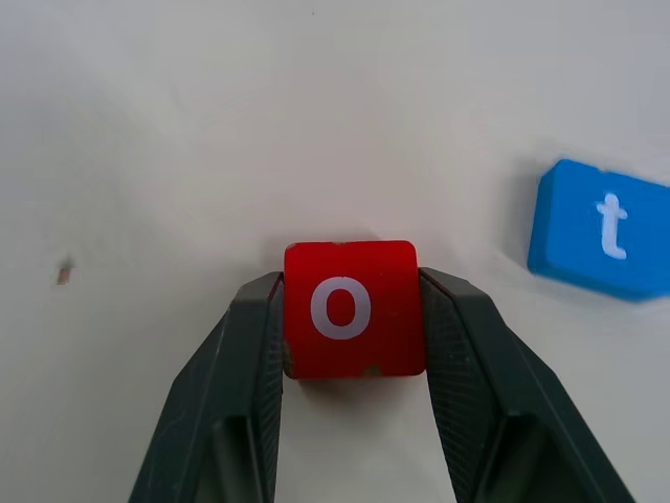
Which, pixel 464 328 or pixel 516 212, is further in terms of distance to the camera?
pixel 516 212

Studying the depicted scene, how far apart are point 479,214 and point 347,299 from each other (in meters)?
0.051

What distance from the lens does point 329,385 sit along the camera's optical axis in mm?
106

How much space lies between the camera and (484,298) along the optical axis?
7.5 cm

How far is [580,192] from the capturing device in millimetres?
109

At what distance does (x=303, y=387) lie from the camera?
10.6 cm

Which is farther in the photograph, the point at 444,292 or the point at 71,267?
the point at 71,267

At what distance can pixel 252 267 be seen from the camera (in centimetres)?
11.4

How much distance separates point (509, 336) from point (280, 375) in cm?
4.3

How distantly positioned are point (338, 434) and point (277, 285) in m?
0.040

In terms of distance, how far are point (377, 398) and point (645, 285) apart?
2.89 inches

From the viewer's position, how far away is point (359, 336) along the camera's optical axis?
9.3cm

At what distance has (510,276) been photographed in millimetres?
114

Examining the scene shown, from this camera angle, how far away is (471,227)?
0.386 feet

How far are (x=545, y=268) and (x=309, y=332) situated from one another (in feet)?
0.213

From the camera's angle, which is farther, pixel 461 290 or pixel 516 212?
pixel 516 212

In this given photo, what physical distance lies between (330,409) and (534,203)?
0.082 metres

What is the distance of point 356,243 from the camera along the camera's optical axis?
0.323 feet

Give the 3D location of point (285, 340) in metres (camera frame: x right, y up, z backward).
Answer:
(-0.010, -0.020, -0.093)

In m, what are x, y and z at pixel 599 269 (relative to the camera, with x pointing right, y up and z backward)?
(0.069, -0.005, -0.104)

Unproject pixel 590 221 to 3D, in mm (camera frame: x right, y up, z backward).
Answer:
(68, 8, -107)
